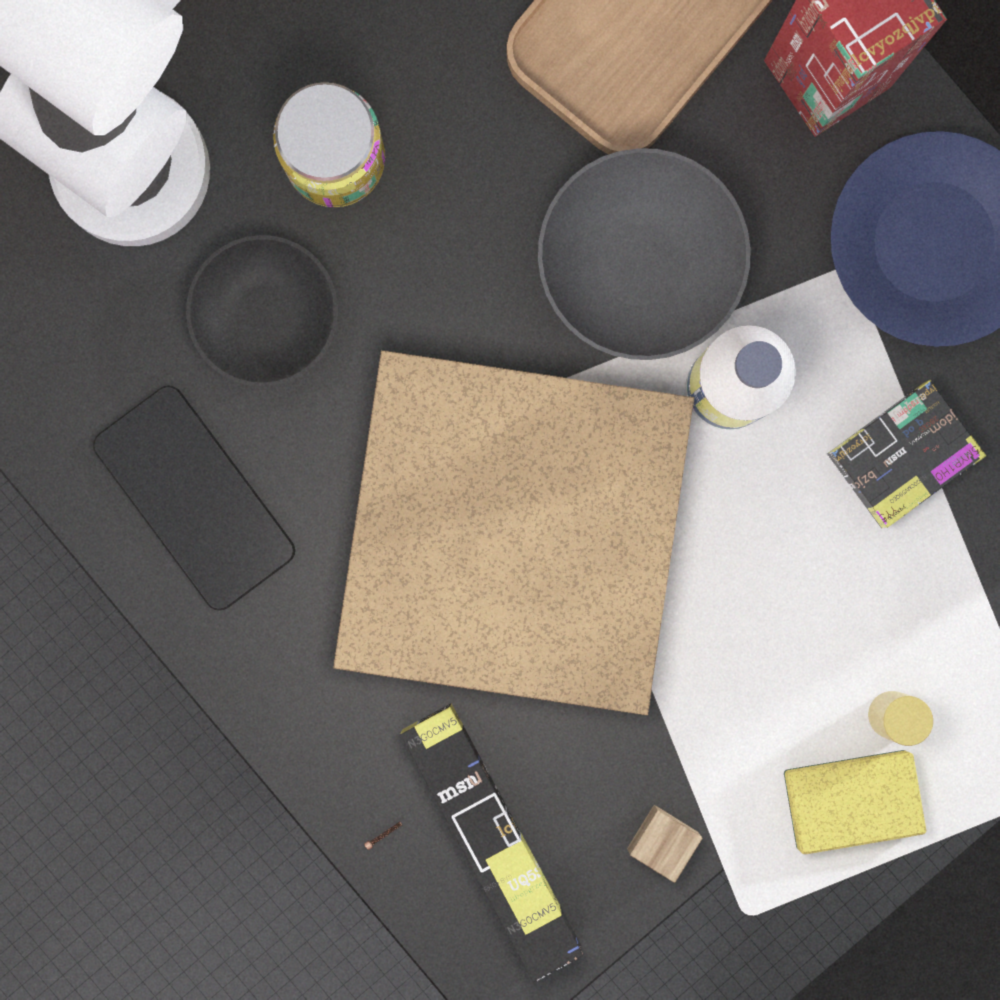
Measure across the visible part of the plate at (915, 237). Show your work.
Real size ≈ 15.4 cm
Edges: (915, 134), (915, 343)
Size in pixels = 343 - 134 = 209 px
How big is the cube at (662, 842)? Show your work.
Real size ≈ 4.1 cm
Edges: (639, 828), (688, 858)
Size in pixels = √((688 - 639)² + (858 - 828)²) = 57 px
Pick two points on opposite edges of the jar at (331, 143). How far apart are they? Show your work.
Real size ≈ 7.3 cm
Edges: (283, 168), (377, 121)
Size in pixels = √((377 - 283)² + (168 - 121)²) = 105 px
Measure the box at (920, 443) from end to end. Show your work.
Real size ≈ 9.2 cm
Edges: (855, 491), (957, 417)
Size in pixels = √((957 - 855)² + (491 - 417)²) = 126 px
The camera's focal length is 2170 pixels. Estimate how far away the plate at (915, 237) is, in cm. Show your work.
Distance from the camera = focal length × real size / size in pixels = 2170 × 15.4 / 209 = 159.9 cm
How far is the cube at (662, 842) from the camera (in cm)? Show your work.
Distance from the camera = focal length × real size / size in pixels = 2170 × 4.1 / 57 = 156.1 cm
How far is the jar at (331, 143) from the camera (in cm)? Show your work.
Distance from the camera = focal length × real size / size in pixels = 2170 × 7.3 / 105 = 150.9 cm
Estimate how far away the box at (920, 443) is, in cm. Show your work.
Distance from the camera = focal length × real size / size in pixels = 2170 × 9.2 / 126 = 158.4 cm
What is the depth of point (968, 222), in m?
1.609
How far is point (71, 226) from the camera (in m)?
1.612
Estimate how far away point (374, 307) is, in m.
1.611
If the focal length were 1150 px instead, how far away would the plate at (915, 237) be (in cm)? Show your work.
Distance from the camera = focal length × real size / size in pixels = 1150 × 15.4 / 209 = 84.7 cm
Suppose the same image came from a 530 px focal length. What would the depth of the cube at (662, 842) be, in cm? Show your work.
Distance from the camera = focal length × real size / size in pixels = 530 × 4.1 / 57 = 38.1 cm
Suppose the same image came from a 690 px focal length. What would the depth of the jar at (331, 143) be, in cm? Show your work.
Distance from the camera = focal length × real size / size in pixels = 690 × 7.3 / 105 = 48.0 cm
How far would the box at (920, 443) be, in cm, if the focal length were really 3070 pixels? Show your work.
Distance from the camera = focal length × real size / size in pixels = 3070 × 9.2 / 126 = 224.2 cm
